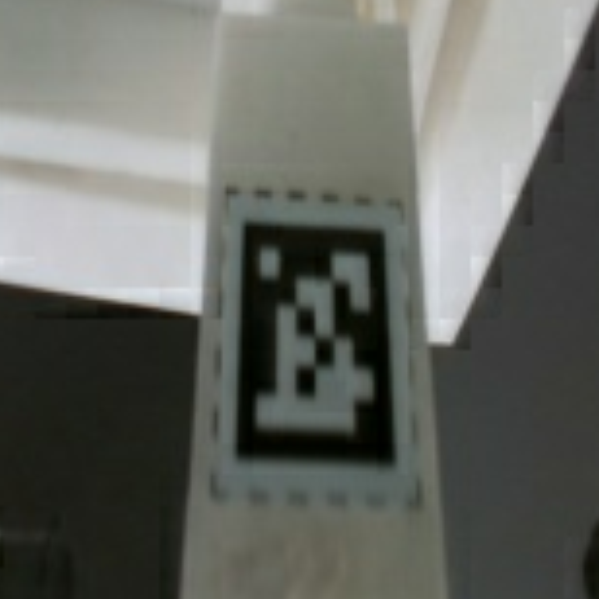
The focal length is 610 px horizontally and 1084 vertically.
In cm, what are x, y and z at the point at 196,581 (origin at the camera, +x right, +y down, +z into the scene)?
(-1.1, 1.8, 6.9)

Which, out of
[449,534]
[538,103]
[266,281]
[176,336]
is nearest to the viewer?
[266,281]

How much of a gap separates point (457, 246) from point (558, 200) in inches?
2.20

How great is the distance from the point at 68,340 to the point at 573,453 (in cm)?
19.3

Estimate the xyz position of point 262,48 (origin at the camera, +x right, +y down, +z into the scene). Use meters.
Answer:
(-0.006, -0.021, 0.091)

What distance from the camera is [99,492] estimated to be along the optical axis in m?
0.25

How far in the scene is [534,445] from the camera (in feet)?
0.80

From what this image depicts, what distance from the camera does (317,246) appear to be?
0.08m

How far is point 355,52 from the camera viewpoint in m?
0.09

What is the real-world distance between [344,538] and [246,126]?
0.116ft

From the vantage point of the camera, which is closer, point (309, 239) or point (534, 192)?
point (309, 239)

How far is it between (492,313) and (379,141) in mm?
130

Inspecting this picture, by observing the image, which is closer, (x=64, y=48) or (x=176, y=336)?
(x=64, y=48)

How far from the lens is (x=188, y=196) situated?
0.14 m

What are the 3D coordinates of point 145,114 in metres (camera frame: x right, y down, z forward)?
(-0.033, -0.022, 0.130)

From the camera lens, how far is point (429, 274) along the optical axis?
148mm

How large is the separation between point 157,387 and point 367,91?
145 millimetres

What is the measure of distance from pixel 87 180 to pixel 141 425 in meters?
0.11

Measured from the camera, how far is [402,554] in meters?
0.07

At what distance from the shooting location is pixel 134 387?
0.22 meters

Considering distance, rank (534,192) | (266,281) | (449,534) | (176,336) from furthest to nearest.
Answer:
1. (449,534)
2. (176,336)
3. (534,192)
4. (266,281)

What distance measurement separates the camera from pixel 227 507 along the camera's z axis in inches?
2.82

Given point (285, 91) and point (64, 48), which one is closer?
point (285, 91)
